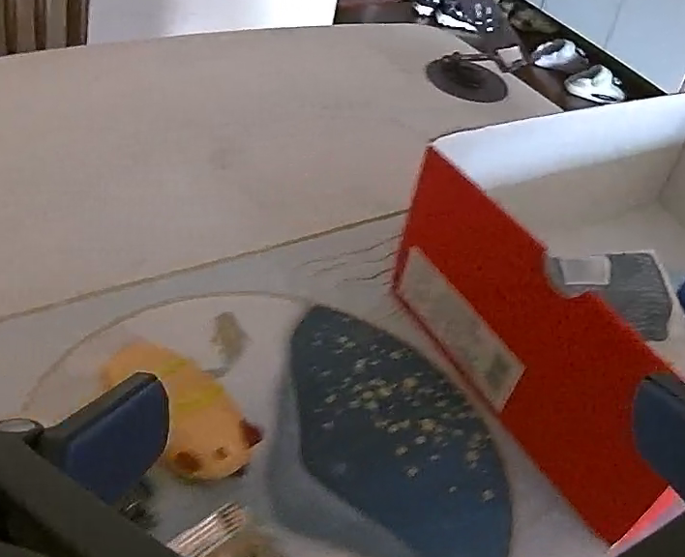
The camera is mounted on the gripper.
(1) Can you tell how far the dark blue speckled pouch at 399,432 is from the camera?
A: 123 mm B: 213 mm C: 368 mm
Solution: C
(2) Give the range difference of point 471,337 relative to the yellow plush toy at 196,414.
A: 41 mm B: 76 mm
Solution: B
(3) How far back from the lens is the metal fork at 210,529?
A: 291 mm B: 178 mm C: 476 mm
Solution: A
